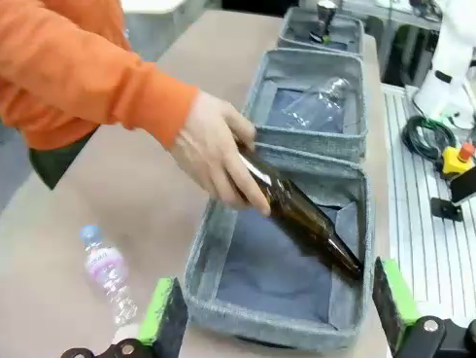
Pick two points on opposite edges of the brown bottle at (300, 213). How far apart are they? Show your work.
Physical span ≈ 4.6 cm
Opposite edges: (290, 224), (312, 202)
Apparent span = √((312 - 290)² + (224 - 202)²) = 31 px
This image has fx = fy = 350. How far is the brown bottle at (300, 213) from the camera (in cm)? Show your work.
Depth = focal length · physical span / apparent span = 350 · 4.6 / 31 = 51.9 cm
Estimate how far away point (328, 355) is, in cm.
42.1
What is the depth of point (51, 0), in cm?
47.3
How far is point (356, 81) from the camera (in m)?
0.751
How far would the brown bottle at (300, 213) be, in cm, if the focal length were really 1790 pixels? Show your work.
Depth = focal length · physical span / apparent span = 1790 · 4.6 / 31 = 265.6 cm
